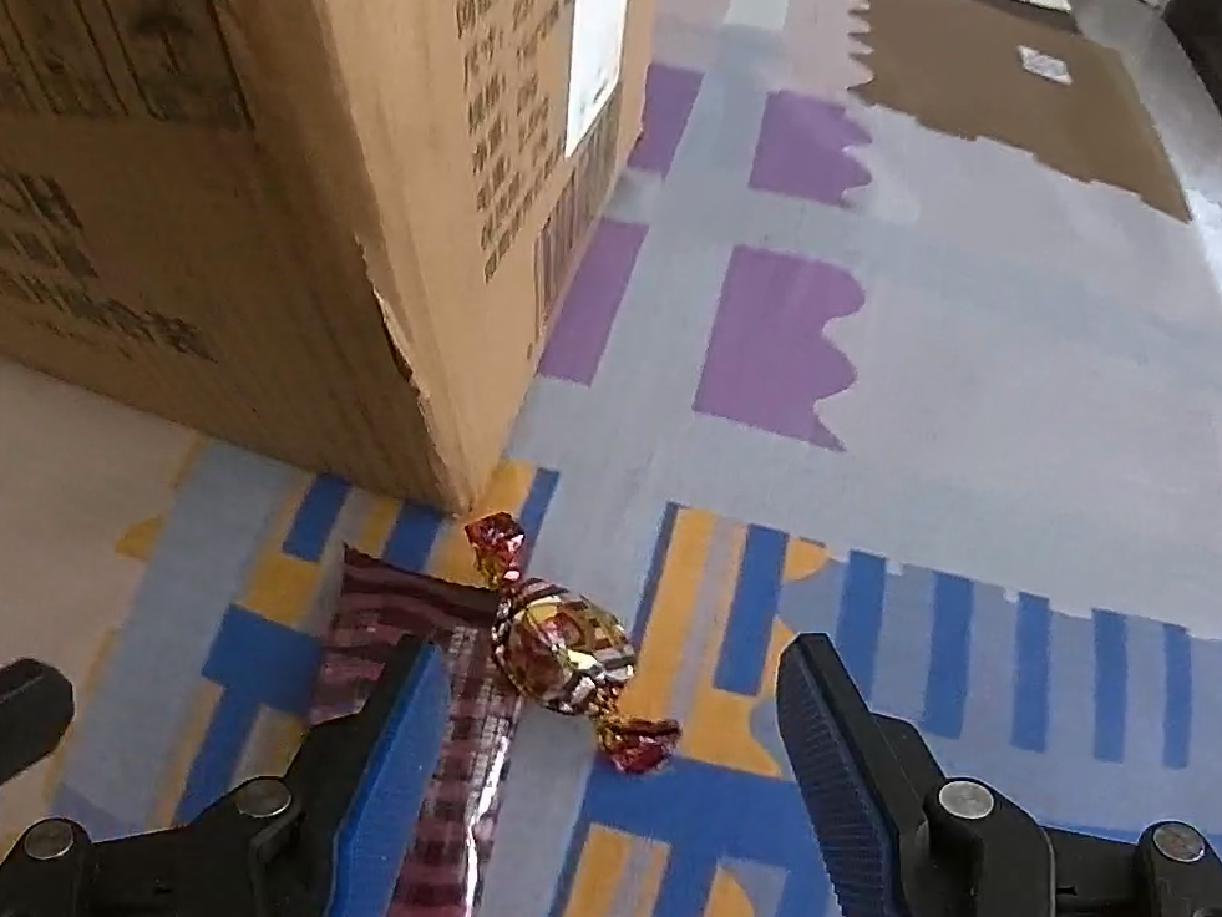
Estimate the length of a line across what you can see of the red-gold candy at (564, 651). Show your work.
Actual size ≈ 5.1 cm
Edges: (479, 567), (668, 754)
Size in the image = √((668 − 479)² + (754 − 567)²) = 266 px
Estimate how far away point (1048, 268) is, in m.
0.221
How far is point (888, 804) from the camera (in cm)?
7.6
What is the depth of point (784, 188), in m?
0.230
